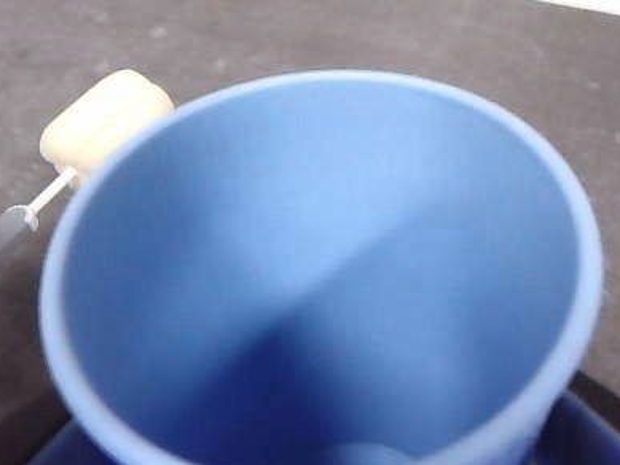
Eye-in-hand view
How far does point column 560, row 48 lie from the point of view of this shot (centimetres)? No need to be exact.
About 67 centimetres.

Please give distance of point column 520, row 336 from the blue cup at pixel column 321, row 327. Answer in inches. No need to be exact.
About 2 inches.

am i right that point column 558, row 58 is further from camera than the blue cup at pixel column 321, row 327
Yes.

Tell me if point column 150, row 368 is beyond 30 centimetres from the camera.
No.

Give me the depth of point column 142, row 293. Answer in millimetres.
About 119 millimetres.

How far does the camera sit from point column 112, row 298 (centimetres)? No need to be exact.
About 11 centimetres.

